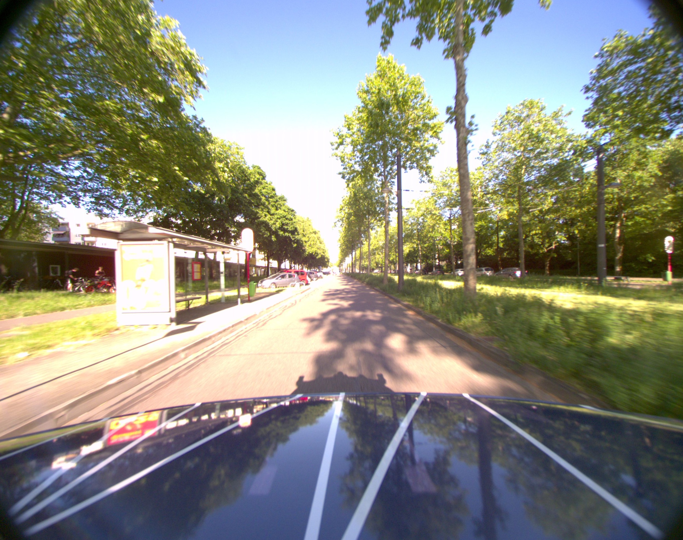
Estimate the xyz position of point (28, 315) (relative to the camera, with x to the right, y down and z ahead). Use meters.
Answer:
(-10.75, 1.47, 8.20)

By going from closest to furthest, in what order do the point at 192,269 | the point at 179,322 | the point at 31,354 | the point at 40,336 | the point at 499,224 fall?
1. the point at 31,354
2. the point at 40,336
3. the point at 179,322
4. the point at 192,269
5. the point at 499,224

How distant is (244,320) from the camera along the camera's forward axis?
794 centimetres

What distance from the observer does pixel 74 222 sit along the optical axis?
6954 centimetres

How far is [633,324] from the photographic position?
466cm

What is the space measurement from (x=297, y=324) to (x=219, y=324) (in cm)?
236

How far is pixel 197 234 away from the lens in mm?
20886

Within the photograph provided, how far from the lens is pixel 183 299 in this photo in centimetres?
898

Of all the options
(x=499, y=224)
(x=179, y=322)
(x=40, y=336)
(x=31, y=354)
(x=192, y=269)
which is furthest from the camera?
(x=499, y=224)

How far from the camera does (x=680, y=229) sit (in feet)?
75.9

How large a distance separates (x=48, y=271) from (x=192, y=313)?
21.3 meters

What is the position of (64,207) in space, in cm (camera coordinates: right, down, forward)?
(-1976, -463, 1703)

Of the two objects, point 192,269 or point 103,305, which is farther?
point 103,305

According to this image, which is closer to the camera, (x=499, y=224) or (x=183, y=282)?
(x=183, y=282)

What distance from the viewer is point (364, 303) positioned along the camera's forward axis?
1211 centimetres

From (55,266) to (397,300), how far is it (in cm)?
2812

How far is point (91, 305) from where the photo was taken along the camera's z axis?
33.6 feet

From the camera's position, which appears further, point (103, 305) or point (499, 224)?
point (499, 224)

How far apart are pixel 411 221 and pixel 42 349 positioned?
154 ft

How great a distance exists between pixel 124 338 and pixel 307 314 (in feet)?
17.9

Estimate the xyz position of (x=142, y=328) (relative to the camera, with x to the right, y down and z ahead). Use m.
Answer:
(-5.24, 1.46, 6.27)

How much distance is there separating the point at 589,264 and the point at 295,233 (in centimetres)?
4106

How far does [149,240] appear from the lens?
6.23 meters
